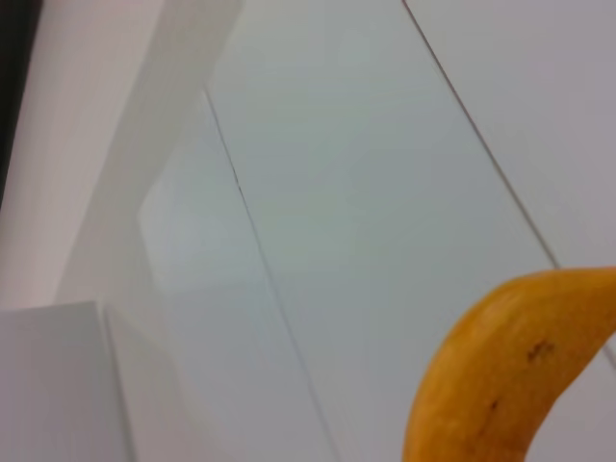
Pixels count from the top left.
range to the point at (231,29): 31.7in
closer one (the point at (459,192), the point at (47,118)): The point at (459,192)
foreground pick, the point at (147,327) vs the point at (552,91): The point at (552,91)
